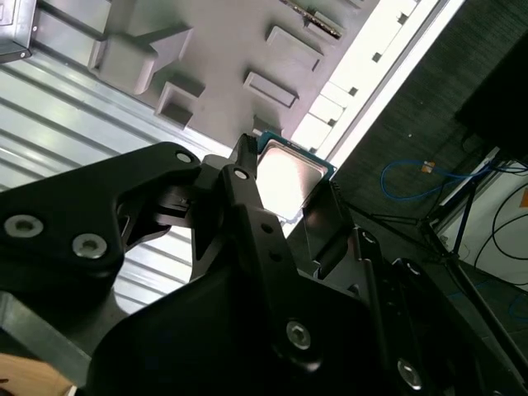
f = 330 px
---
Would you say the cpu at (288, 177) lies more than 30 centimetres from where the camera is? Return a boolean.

false

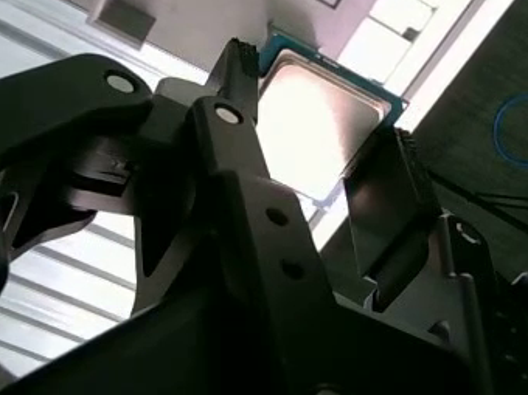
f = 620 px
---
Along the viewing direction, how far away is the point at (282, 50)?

approximately 14.8 centimetres

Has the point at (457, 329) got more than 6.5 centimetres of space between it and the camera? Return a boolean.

true

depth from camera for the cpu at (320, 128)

approximately 15.8 centimetres

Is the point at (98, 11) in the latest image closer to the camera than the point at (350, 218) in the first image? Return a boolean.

false

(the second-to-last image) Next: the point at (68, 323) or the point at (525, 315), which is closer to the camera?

the point at (68, 323)

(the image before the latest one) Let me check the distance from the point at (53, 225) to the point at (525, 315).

approximately 236.0 centimetres

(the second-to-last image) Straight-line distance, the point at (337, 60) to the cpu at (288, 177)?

approximately 23.0 centimetres

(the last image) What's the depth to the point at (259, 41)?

approximately 36.9 centimetres

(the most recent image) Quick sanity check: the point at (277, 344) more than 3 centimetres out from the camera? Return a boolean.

true

